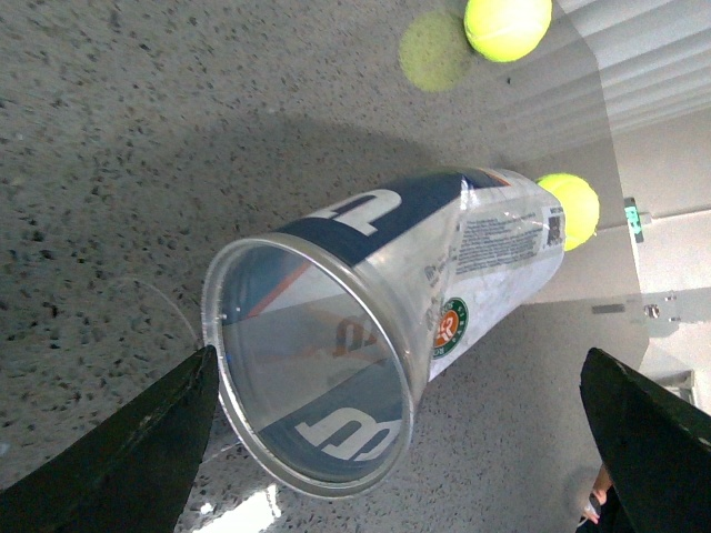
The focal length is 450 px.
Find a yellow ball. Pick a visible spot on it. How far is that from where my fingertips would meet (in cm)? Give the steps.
Where the fingertips would meet: pixel (394, 366), depth ~ 10.2 cm
Yellow ball: pixel (504, 28), depth ~ 34.1 cm
Ahead = object depth - fingertip depth = 34.1 - 10.2 = 23.9 cm
Right of the fingertips ~ 10.7 cm
Down from the fingertips ~ -21.1 cm
Total distance = sqrt(ahead**2 + right**2 + down**2) = sqrt(23.9**2 + 10.7**2 + (-21.1)**2) = 33.6 cm
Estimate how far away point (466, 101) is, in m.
0.350
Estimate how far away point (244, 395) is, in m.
0.137
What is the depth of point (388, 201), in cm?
13.1
